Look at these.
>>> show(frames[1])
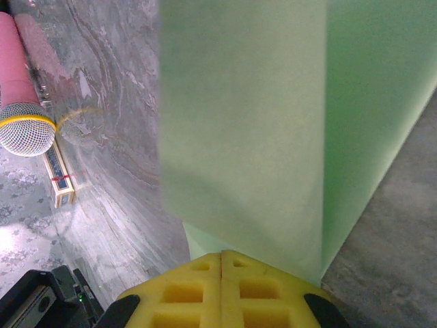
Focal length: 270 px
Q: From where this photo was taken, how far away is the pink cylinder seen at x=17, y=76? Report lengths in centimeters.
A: 28.5
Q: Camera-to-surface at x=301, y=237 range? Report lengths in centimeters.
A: 6.7
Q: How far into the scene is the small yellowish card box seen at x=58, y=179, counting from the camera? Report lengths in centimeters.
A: 30.2
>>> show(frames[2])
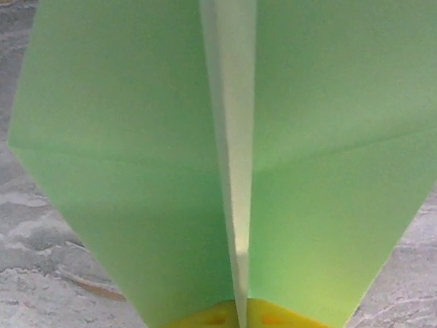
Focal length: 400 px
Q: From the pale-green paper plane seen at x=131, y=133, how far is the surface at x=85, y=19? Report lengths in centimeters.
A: 2.7
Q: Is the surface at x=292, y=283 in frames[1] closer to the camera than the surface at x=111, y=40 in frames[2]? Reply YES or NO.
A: YES
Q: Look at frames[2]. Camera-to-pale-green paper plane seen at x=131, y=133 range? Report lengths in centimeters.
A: 9.5
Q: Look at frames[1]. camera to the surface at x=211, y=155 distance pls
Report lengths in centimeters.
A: 8.7
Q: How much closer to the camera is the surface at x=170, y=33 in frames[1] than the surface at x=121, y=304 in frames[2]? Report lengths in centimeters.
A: 2.5
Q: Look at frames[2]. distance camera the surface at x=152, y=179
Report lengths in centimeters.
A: 9.8
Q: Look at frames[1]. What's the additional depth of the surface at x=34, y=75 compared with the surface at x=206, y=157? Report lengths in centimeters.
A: 22.5
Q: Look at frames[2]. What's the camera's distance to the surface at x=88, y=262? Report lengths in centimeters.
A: 10.8
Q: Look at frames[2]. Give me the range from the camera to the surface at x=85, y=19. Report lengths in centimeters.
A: 9.0
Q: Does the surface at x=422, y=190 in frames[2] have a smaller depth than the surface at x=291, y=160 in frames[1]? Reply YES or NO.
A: NO
